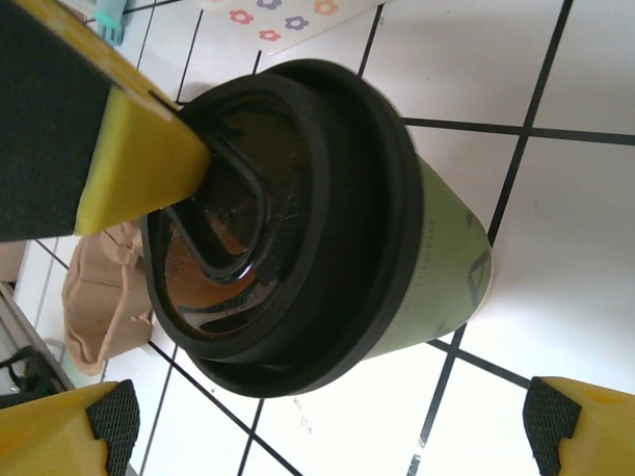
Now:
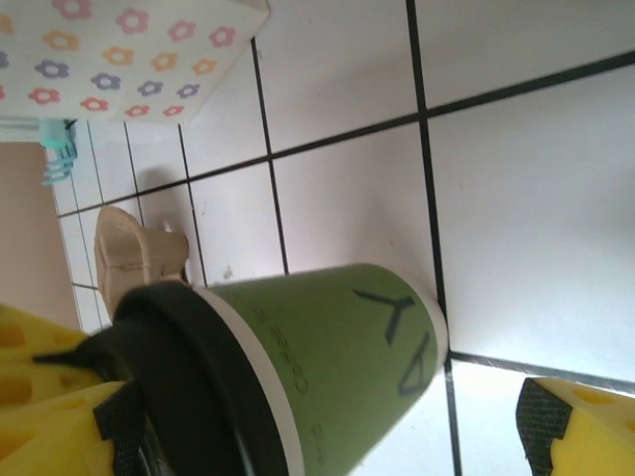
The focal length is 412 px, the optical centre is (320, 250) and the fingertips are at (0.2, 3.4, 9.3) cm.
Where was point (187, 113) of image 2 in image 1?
[278, 45]
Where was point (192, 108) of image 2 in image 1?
[286, 42]
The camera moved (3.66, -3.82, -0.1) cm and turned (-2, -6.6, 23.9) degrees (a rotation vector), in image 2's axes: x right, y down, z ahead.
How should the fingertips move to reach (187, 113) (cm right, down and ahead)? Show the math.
Match in image 1: (278, 45)
Lens distortion: small
Corrected for the turn = (278, 45) rotated by (2, 6.6, -23.9) degrees = (242, 56)
Parallax in y = 56 − 113 = -57 px
Pixels from centre = 56 − 250 = -194 px
Depth = (focal length × move down − pixels from centre × move ahead) / parallax = (412 × (-3.82) − (-194) × (-0.1)) / (-57) = (-1573.84 − 19.4) / (-57) = -1593.24 / (-57) = 28.0 cm
Right of the camera = (x − centre x) × depth / focal length = (187 − 320) × 28.0 / 412 = -9.0 cm
Down from the camera = (y − centre y) × depth / focal length = (113 − 250) × 28.0 / 412 = -9.3 cm
From the fingertips = (right, down, depth) − fingertips = (-9.0, -9.3, 28.0) − (0.2, 3.4, 9.3) = (-9.2, -12.7, 18.7) cm
Is that point where the fingertips would close? no
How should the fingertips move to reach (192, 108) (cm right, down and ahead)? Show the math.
Match in image 1: (286, 42)
Lens distortion: small
Corrected for the turn = (286, 42) rotated by (2, 6.6, -23.9) degrees = (248, 49)
Parallax in y = 49 − 108 = -59 px
Pixels from centre = 49 − 250 = -201 px
Depth = (focal length × move down − pixels from centre × move ahead) / parallax = (412 × (-3.82) − (-201) × (-0.1)) / (-59) = (-1573.84 − 20.1) / (-59) = -1593.94 / (-59) = 27.0 cm
Right of the camera = (x − centre x) × depth / focal length = (192 − 320) × 27.0 / 412 = -8.4 cm
Down from the camera = (y − centre y) × depth / focal length = (108 − 250) × 27.0 / 412 = -9.3 cm
From the fingertips = (right, down, depth) − fingertips = (-8.4, -9.3, 27.0) − (0.2, 3.4, 9.3) = (-8.6, -12.7, 17.7) cm
Is that point where the fingertips would close? no
